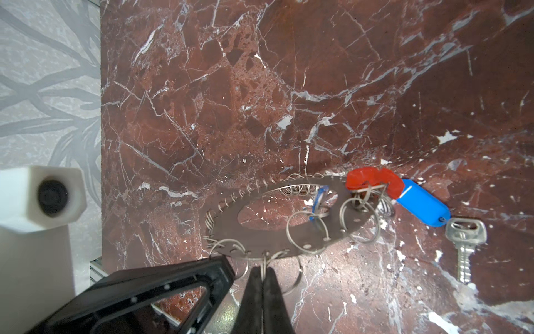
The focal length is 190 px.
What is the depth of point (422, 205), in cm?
17.3
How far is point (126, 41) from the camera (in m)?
0.441
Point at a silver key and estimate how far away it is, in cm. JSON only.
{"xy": [466, 232], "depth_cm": 16.0}
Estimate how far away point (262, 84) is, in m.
0.259
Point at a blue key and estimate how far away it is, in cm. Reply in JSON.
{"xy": [432, 212], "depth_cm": 16.9}
